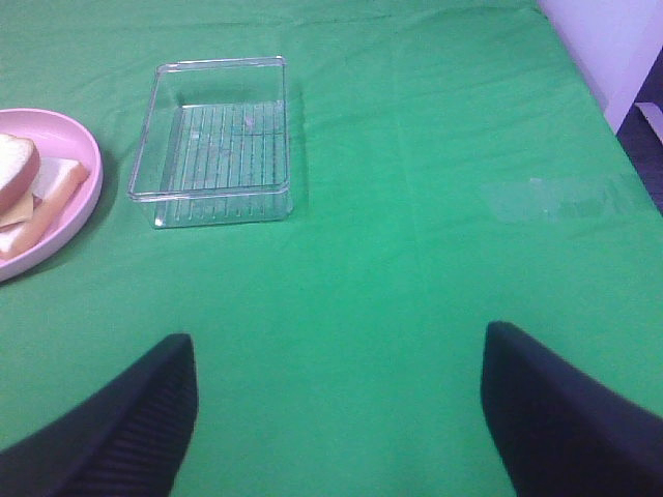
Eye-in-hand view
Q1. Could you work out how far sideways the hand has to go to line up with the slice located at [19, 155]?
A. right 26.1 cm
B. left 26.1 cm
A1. B. left 26.1 cm

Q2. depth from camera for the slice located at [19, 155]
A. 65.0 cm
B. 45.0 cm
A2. B. 45.0 cm

